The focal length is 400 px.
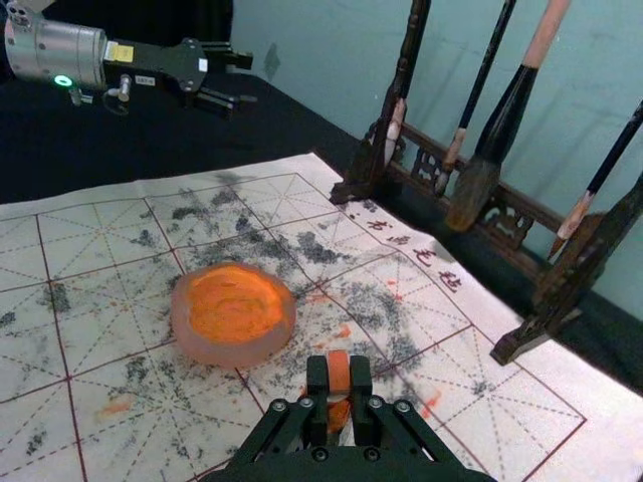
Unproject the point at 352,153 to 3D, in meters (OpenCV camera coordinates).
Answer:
(0.051, -0.135, 0.605)

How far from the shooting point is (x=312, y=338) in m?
0.305

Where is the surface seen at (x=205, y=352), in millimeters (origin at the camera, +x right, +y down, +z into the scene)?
(-78, 77, 273)

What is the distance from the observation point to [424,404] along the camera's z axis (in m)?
0.275

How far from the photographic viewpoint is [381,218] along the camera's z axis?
46.5 centimetres

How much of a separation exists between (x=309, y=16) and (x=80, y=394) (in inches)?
26.62

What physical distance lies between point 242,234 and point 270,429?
0.297 metres

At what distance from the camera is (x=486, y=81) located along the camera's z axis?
1.489ft

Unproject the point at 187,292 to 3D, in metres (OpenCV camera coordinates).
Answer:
(-0.103, 0.041, 0.310)

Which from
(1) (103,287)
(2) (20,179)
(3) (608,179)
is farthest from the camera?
(2) (20,179)

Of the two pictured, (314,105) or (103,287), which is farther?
(314,105)

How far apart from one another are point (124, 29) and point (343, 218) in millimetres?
755

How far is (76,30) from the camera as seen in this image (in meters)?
0.362

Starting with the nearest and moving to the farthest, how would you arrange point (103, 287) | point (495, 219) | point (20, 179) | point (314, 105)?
point (103, 287) → point (495, 219) → point (20, 179) → point (314, 105)

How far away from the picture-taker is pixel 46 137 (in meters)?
0.511

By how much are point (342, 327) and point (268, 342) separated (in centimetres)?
6.3

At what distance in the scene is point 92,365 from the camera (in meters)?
0.266

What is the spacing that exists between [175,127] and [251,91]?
24.4 cm

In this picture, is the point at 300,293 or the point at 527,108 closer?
the point at 300,293

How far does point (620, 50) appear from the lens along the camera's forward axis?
1.156ft

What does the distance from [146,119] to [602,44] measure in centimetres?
57.4

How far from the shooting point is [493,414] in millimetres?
274

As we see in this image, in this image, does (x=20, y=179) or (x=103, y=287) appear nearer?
(x=103, y=287)
